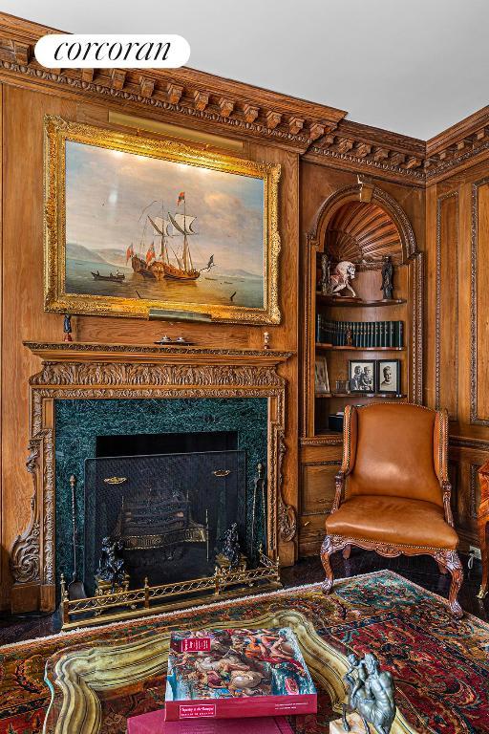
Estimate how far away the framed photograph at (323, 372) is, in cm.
387.1
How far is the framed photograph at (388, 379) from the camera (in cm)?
398.4
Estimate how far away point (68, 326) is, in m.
2.707
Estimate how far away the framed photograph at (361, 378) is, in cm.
399.6
